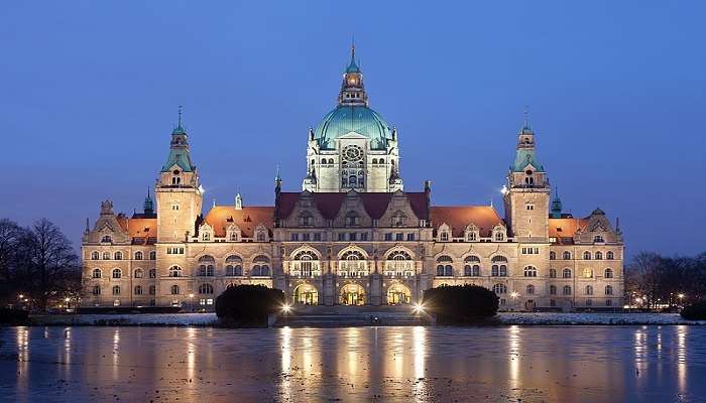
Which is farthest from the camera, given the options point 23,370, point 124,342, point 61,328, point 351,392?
point 61,328

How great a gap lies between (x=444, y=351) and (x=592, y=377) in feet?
43.5

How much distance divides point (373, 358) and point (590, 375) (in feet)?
35.1

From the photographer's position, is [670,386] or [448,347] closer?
[670,386]

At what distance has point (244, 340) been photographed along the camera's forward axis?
58594mm

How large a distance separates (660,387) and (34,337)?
135 ft

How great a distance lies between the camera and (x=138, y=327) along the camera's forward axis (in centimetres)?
7775

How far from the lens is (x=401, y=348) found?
167 ft

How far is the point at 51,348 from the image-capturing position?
166ft

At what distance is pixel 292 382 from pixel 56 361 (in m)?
13.0

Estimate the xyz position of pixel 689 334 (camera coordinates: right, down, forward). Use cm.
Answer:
(2099, 834, 6469)

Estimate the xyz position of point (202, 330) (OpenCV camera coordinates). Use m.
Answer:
(-10.40, 8.94, 71.50)

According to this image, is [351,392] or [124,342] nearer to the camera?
[351,392]

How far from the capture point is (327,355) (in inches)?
1788

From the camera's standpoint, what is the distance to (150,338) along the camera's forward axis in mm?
60531

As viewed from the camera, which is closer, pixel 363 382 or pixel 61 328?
pixel 363 382

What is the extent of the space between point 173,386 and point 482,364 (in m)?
13.3

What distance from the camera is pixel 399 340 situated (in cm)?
5912

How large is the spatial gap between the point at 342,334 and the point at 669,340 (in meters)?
20.1

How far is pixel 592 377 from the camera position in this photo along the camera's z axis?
3544 cm

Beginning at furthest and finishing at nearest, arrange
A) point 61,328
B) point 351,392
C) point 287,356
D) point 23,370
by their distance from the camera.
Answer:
1. point 61,328
2. point 287,356
3. point 23,370
4. point 351,392

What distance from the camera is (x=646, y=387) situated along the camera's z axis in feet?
106

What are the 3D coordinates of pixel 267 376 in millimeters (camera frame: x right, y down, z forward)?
(-2926, 6007, 35594)
